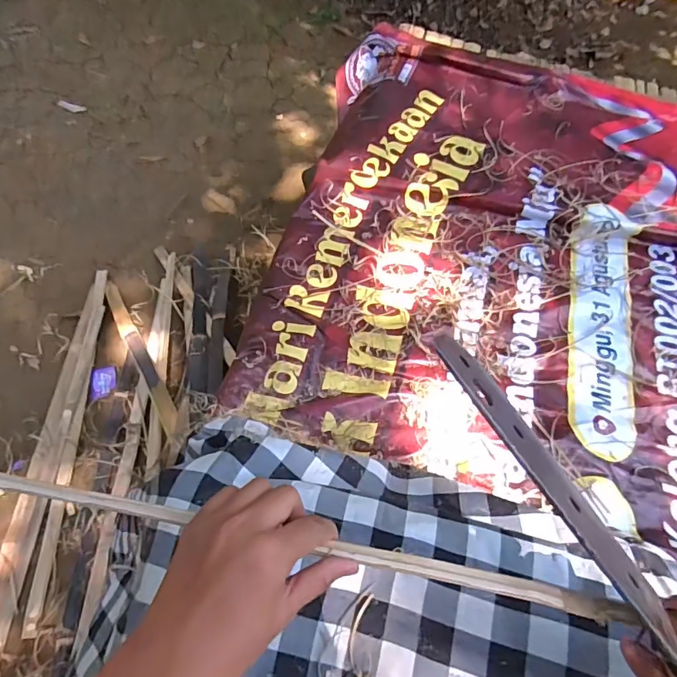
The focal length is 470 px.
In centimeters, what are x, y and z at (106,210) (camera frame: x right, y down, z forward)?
(-72.1, -39.6, 146.7)

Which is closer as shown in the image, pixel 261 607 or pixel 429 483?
pixel 261 607

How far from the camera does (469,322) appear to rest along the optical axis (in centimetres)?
78.5

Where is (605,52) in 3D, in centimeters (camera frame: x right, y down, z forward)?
(121.1, -129.4, 214.3)

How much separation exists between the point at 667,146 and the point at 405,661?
1.162 meters

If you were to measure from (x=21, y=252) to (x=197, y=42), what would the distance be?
1191mm

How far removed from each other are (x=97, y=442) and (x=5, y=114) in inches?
51.40

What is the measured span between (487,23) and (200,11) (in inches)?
51.35

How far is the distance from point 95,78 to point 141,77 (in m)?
0.164

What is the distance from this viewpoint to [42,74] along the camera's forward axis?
1775 millimetres

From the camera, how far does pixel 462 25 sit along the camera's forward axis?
7.188ft

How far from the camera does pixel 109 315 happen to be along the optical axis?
124.2 cm

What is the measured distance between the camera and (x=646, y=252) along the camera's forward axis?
0.880 meters

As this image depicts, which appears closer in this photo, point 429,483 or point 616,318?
point 429,483

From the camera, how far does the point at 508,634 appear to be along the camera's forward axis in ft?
1.308

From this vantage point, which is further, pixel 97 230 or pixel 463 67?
pixel 97 230

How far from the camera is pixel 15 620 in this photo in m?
0.933

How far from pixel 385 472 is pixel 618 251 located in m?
0.636

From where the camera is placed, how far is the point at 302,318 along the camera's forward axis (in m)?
0.799

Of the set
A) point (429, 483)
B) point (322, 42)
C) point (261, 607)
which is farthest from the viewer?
point (322, 42)

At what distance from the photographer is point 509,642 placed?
39.6cm

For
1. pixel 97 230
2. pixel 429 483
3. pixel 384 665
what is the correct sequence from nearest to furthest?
pixel 384 665 → pixel 429 483 → pixel 97 230

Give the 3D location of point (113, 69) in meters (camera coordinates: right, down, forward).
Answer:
(-0.868, -1.040, 1.826)
